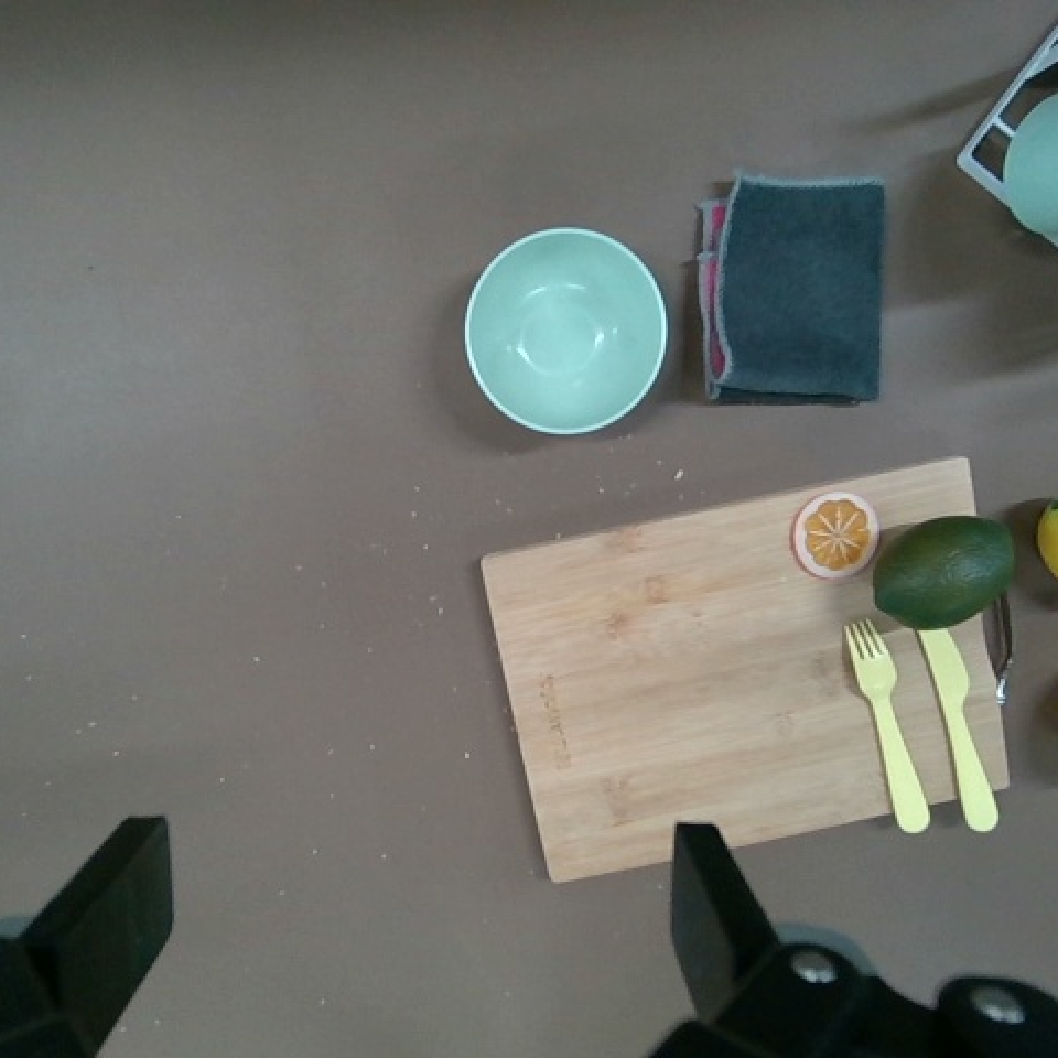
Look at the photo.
**Question:** Does the mint green bowl located at [565, 314] span more than 0.2m in width?
Options: Yes | No
**Answer:** No

**Question:** Pick the yellow knife located at [948, 666] as your reference: is the mint green bowl located at [565, 314] to the left or to the right in the frame?
Options: left | right
**Answer:** left

**Question:** Pick the rectangular wooden cutting board located at [679, 671] as your reference: is the yellow knife located at [948, 666] to the left or to the right in the frame?
Options: left | right
**Answer:** right

**Question:** For reaching the mint green bowl located at [565, 314], does the rectangular wooden cutting board located at [679, 671] go up or down in the picture?
Options: down | up
**Answer:** up

**Question:** From the mint green bowl located at [565, 314], is the yellow knife located at [948, 666] down or up in the frame?
Options: down | up
**Answer:** down

